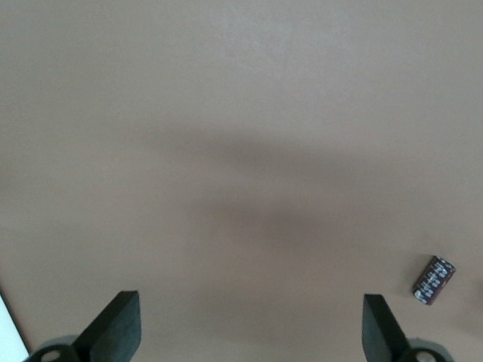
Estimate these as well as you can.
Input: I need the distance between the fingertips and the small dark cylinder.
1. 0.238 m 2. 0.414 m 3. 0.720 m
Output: 2.
